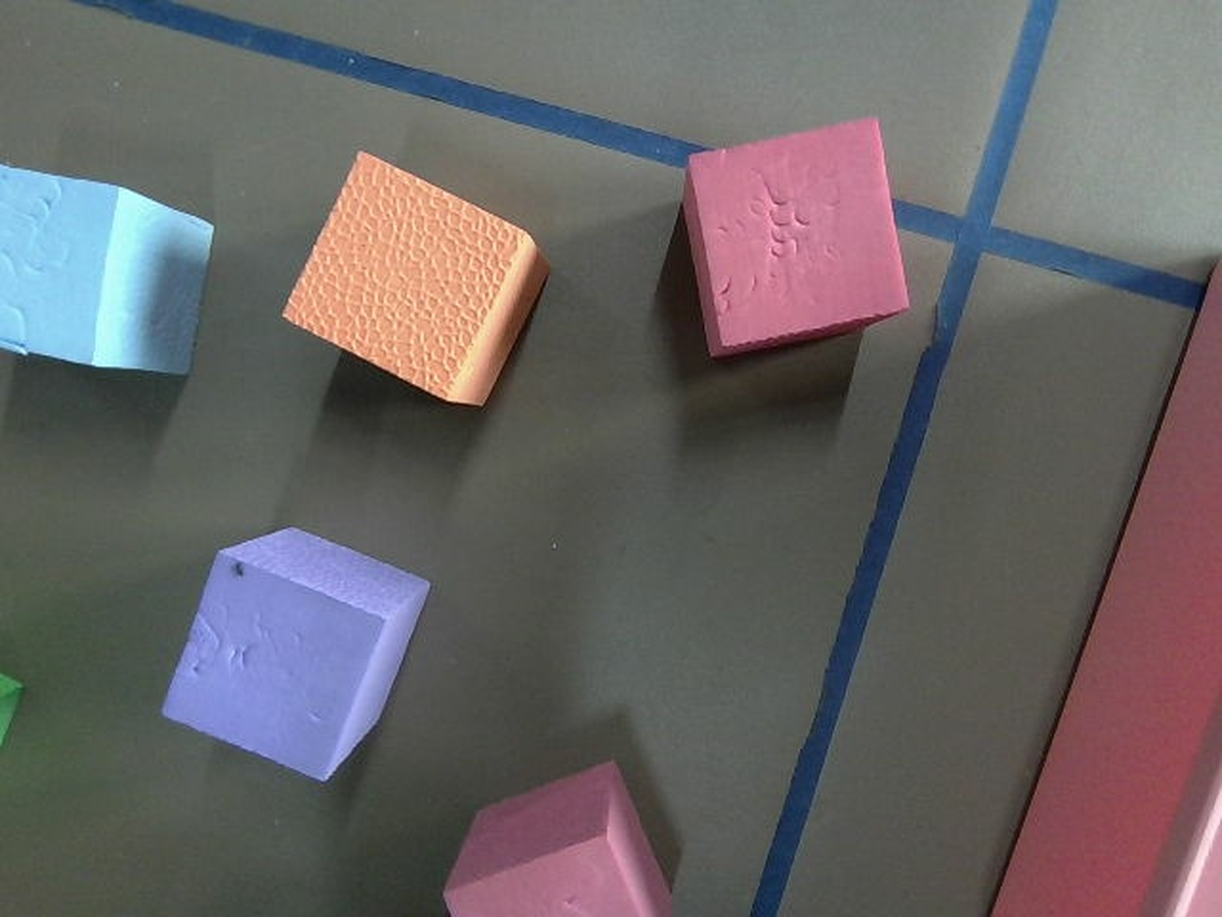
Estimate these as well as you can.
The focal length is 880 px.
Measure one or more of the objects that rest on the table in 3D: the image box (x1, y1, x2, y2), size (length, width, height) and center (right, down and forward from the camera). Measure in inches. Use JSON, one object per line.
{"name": "orange foam block", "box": [284, 153, 548, 405], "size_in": [2.6, 2.3, 2.3], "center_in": [-2.4, -2.3, 12.3]}
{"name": "purple foam block", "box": [162, 529, 430, 779], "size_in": [2.5, 2.5, 2.3], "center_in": [-4.2, 2.6, 12.6]}

